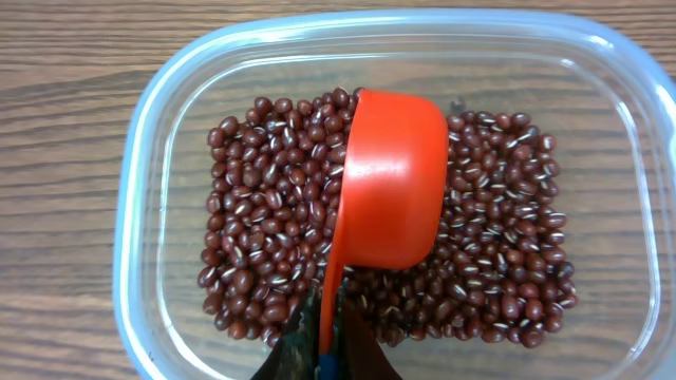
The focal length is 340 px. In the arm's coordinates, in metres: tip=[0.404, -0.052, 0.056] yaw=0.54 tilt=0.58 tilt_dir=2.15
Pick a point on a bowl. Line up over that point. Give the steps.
Bowl: pixel (545, 64)
Where the gripper would land: (339, 283)
Offset right in the picture ≈ 0.106 m
Offset up in the picture ≈ 0.111 m
Picture right, in the arm's axes = (cos(yaw), sin(yaw)) = (cos(0.54), sin(0.54)) = (0.858, 0.514)
Picture up, in the arm's axes = (-sin(yaw), cos(yaw)) = (-0.514, 0.858)
Move = offset right · picture right + offset up · picture up = 0.106 · (0.858, 0.514) + 0.111 · (-0.514, 0.858) = (0.034, 0.150) m
New position = tip + move = (0.404, -0.052) + (0.034, 0.150) = (0.438, 0.098) m
Distance to move = √(0.034² + 0.150²) = 0.154 m
Lined up before the move (within 0.02 m)? 0.154 ≥ 0.02, so no
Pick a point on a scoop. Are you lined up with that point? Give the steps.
Scoop: pixel (397, 146)
Where the gripper would land: (339, 283)
Offset right in the picture ≈ 0.017 m
Offset up in the picture ≈ 0.046 m
Picture right, in the arm's axes = (cos(yaw), sin(yaw)) = (cos(0.54), sin(0.54)) = (0.858, 0.514)
Picture up, in the arm's axes = (-sin(yaw), cos(yaw)) = (-0.514, 0.858)
Move = offset right · picture right + offset up · picture up = 0.017 · (0.858, 0.514) + 0.046 · (-0.514, 0.858) = (-0.009, 0.048) m
New position = tip + move = (0.404, -0.052) + (-0.009, 0.048) = (0.395, -0.004) m
Distance to move = √((-0.009)² + 0.048²) = 0.049 m
Lined up (within 0.02 m)? 0.049 ≥ 0.02, so no
